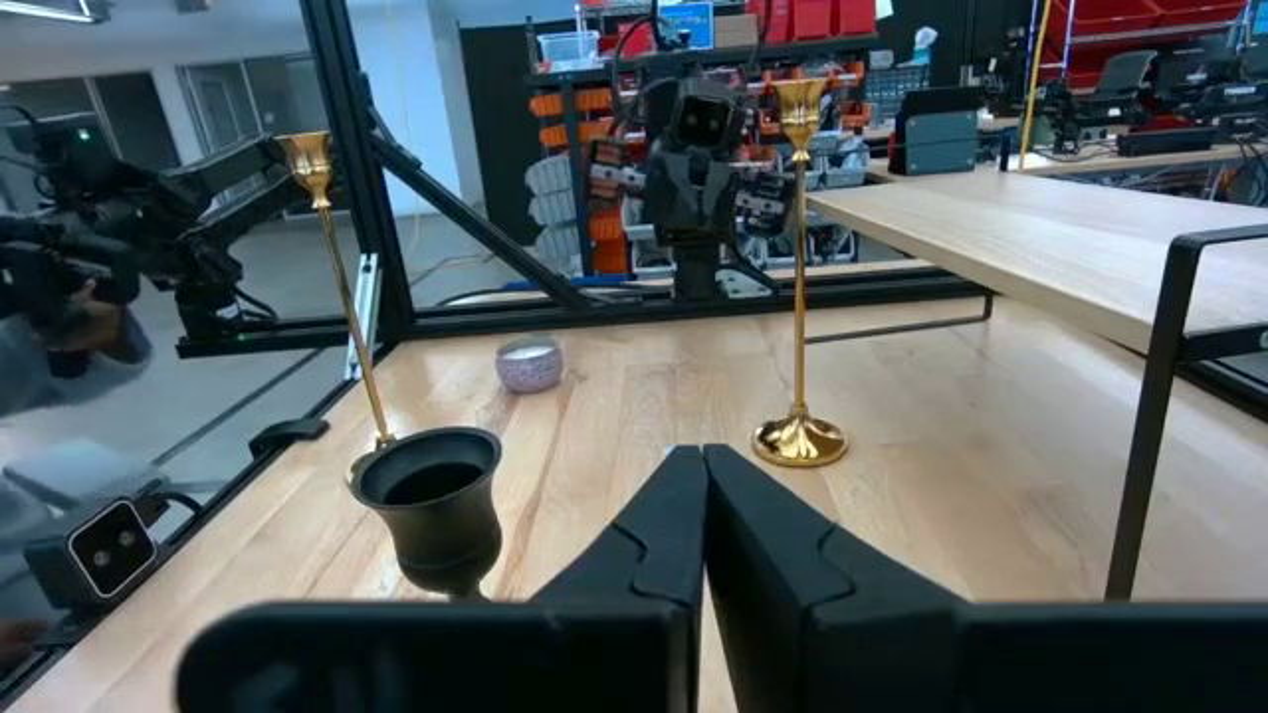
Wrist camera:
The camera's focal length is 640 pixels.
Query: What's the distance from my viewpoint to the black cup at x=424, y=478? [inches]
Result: Approximately 5.7 in.
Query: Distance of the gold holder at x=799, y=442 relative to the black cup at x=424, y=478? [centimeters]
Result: About 34.1 cm.
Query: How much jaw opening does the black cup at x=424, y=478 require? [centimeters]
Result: 2.5 cm or so.
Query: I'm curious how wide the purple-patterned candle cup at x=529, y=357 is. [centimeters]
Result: Close to 5.8 cm.
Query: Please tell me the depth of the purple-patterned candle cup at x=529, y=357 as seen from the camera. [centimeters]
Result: 58.2 cm.
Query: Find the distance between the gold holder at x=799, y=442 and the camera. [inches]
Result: I'd say 17.5 in.
